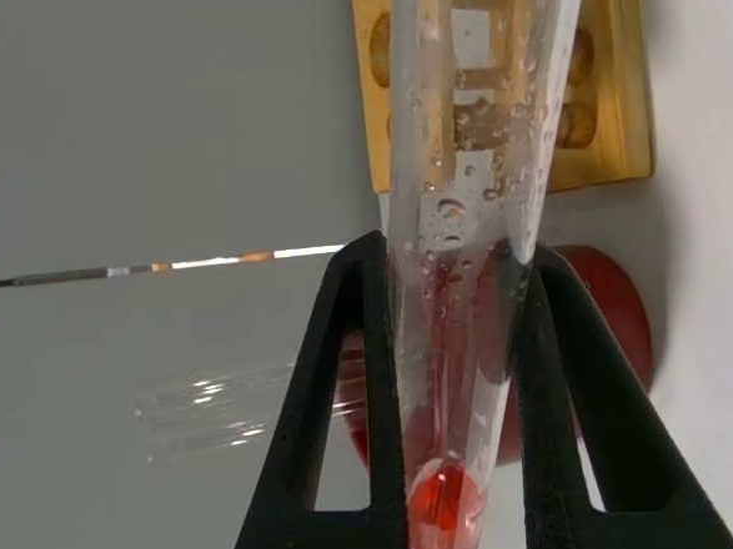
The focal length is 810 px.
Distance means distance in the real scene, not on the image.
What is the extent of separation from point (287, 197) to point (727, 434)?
273 mm

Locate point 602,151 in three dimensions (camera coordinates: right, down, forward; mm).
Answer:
(79, -41, 270)

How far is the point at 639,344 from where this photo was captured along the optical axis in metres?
0.27

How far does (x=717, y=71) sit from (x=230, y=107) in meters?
0.27

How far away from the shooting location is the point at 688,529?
0.08m

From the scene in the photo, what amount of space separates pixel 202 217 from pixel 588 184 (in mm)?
227

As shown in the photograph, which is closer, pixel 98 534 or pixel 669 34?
pixel 669 34

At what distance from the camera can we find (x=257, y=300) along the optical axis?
1.466 ft

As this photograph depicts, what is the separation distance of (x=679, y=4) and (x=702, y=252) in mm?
78

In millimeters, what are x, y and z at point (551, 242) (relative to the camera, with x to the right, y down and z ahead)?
(74, -13, 321)

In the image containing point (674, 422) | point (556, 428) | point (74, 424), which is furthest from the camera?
point (74, 424)

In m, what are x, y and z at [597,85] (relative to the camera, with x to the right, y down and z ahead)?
(0.077, -0.063, 0.268)

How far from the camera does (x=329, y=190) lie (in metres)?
0.46

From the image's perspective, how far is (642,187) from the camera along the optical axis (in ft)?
0.89

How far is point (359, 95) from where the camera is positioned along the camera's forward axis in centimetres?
47.0

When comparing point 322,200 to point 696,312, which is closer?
point 696,312

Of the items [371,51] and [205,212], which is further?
[205,212]

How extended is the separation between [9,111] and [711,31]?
0.32 meters

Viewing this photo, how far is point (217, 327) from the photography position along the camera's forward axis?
43.9 centimetres

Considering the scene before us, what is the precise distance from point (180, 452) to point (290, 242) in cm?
12.9

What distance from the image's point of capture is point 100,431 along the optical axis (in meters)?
0.41

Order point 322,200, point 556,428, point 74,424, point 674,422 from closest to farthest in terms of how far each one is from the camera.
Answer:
1. point 556,428
2. point 674,422
3. point 74,424
4. point 322,200

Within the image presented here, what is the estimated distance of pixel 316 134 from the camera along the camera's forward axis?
46.0cm
